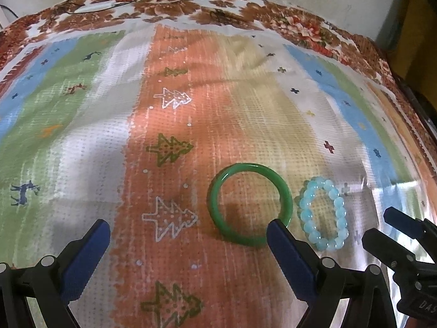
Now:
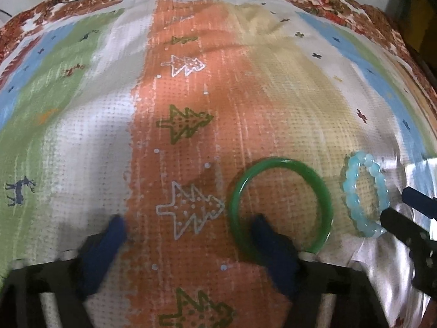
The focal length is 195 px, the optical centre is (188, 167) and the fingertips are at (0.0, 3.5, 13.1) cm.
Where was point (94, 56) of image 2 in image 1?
[95, 78]
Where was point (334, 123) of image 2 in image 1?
[297, 154]
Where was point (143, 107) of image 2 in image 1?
[137, 133]
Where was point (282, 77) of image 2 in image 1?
[257, 113]
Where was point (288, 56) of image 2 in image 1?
[266, 92]
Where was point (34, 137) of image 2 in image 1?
[41, 148]
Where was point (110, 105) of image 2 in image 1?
[109, 129]
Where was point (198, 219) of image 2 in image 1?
[175, 226]
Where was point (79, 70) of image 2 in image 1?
[81, 89]
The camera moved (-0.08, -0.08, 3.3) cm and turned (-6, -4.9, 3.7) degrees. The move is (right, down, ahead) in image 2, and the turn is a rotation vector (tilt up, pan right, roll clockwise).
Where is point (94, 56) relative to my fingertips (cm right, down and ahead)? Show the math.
Same point in image 1: (95, 78)
Lens distortion: too large to triangulate
Depth ≈ 19.9 cm
Right of the camera ≈ -12.0 cm
Down from the camera ≈ -14.2 cm
From the fingertips = (right, down, depth) - fingertips = (-12.0, -14.2, 19.9) - (0.0, 3.5, 13.1) = (-12.0, -17.7, 6.8) cm
Is that point where the fingertips would close? no
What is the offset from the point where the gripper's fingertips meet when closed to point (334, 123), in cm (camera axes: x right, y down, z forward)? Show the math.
Same point in image 1: (297, 154)
Lens distortion: too large to triangulate
Depth ≈ 13.8 cm
Right of the camera ≈ 13.4 cm
Down from the camera ≈ -4.0 cm
From the fingertips = (right, down, depth) - fingertips = (13.4, -4.0, 13.8) - (0.0, 3.5, 13.1) = (13.4, -7.5, 0.7) cm
Is that point where the fingertips would close? no
